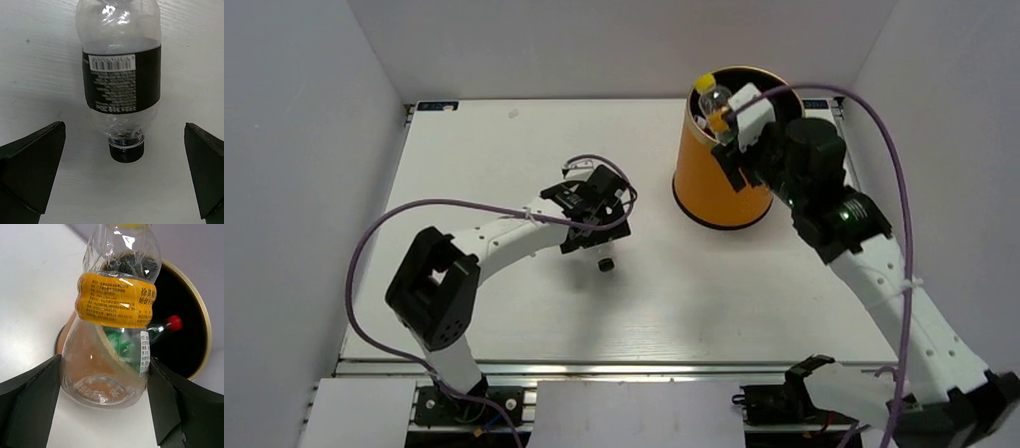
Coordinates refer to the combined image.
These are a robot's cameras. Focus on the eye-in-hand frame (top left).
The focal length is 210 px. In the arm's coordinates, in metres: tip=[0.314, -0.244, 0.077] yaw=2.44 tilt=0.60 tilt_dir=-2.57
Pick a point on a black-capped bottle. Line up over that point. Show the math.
Black-capped bottle: pixel (120, 88)
Going straight down, the gripper lands at: (120, 119)
Error right in the image ≈ -0.001 m
Error up in the image ≈ 0.026 m
Image right, in the arm's axes = (cos(yaw), sin(yaw)) = (cos(2.44), sin(2.44)) = (-0.764, 0.645)
Image up, in the arm's axes = (-sin(yaw), cos(yaw)) = (-0.645, -0.764)
Move = error right · image right + error up · image up = -0.001 · (-0.764, 0.645) + 0.026 · (-0.645, -0.764) = (-0.016, -0.021) m
New position = tip + move = (0.314, -0.244) + (-0.016, -0.021) = (0.298, -0.265) m
Length of the move = √((-0.016)² + (-0.021)²) = 0.026 m
Lined up to begin with (within 0.02 m)? 0.026 ≥ 0.02, so no
